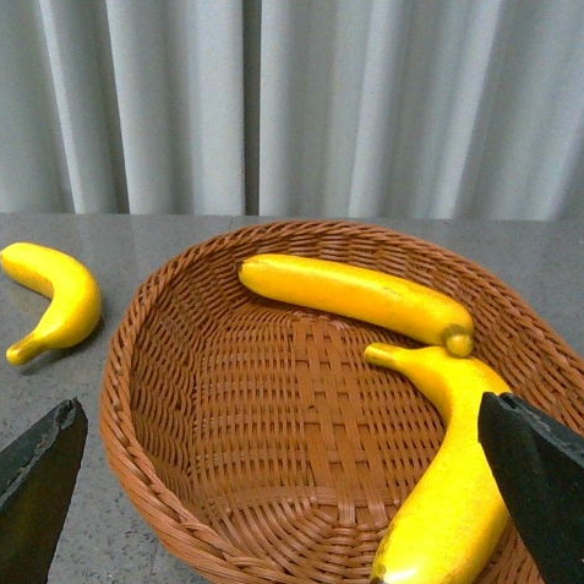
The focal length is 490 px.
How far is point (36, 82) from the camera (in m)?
0.599
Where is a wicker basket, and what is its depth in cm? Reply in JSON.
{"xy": [267, 451], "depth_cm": 27.5}
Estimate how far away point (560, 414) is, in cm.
24.7
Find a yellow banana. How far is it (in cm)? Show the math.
Position in the image: (376, 298)
Edges: (244, 260), (473, 330)
Apparent size = √((473 − 244)² + (330 − 260)²) = 239 px
Actual size ≈ 17.4 cm
Distance from the camera = focal length × actual size / apparent size = 490 × 17.4 / 239 = 35.7 cm
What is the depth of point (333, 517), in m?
0.239
